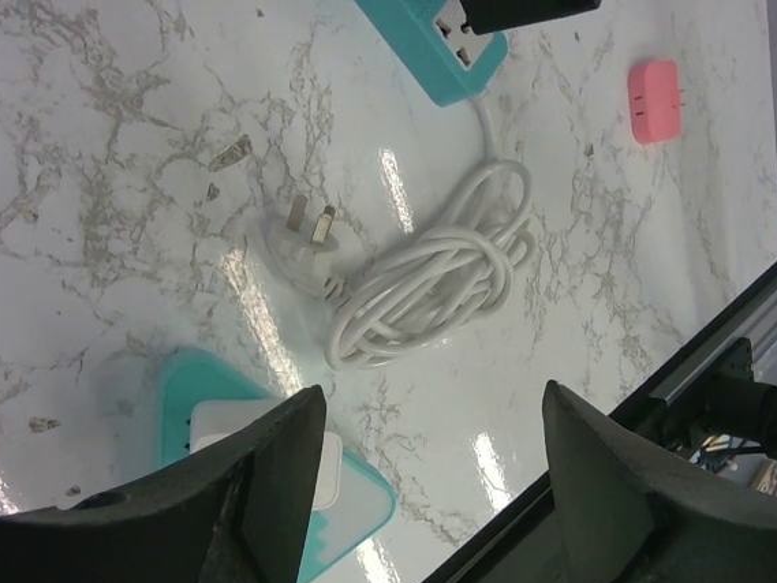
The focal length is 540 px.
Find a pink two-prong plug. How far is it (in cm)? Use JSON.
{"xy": [652, 100], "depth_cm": 44.5}
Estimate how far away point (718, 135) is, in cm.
55.2
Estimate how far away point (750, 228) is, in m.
0.62
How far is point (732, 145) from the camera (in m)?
0.57
